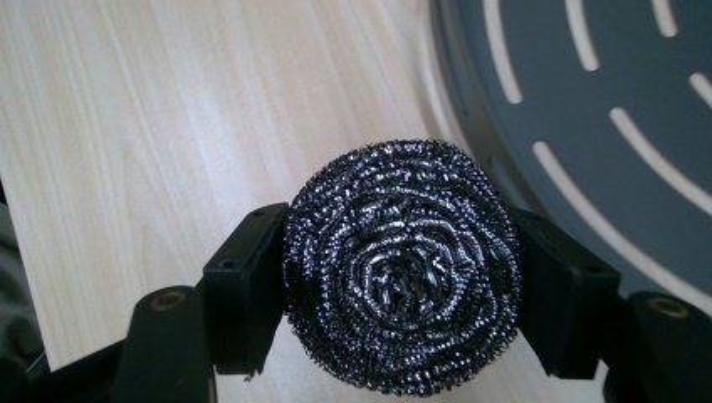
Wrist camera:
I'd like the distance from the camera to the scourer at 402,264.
7.2 cm.
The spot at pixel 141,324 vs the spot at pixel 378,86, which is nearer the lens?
The spot at pixel 141,324.
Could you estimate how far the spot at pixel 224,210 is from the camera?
18.5 cm.
